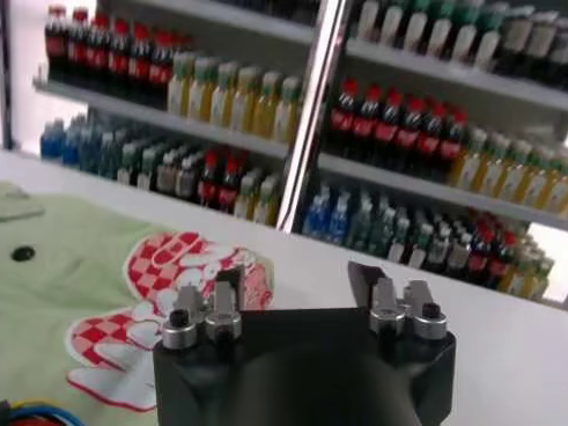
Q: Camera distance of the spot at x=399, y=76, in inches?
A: roughly 55in
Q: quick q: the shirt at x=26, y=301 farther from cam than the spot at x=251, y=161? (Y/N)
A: N
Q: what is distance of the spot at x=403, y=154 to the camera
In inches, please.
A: roughly 48in
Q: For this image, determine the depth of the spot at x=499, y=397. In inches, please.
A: roughly 12in
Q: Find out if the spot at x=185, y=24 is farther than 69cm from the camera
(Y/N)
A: Y
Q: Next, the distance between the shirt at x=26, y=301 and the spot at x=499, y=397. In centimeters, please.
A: roughly 36cm
